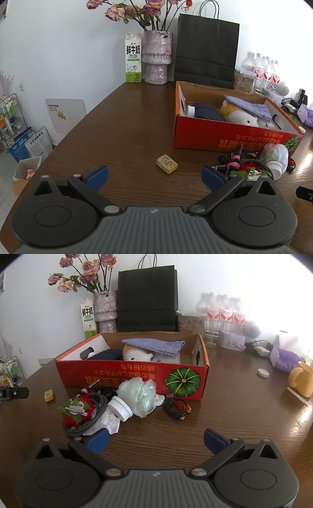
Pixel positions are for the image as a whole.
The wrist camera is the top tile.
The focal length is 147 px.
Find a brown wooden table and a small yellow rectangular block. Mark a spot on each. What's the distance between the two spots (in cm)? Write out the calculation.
Brown wooden table: at (121, 125), depth ~ 34.9 cm
Small yellow rectangular block: at (167, 163), depth ~ 23.4 cm
Offset across the image ~ 12.1 cm
Depth offset = 34.9 - 23.4 = 11.5 cm
Distance = sqrt(offset across the image**2 + depth offset**2) = sqrt(12.1**2 + 11.5**2) = 16.7 cm
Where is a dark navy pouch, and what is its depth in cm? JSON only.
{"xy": [207, 113], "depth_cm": 32.0}
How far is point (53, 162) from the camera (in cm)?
23.3
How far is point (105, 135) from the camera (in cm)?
31.3
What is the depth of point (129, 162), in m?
0.253
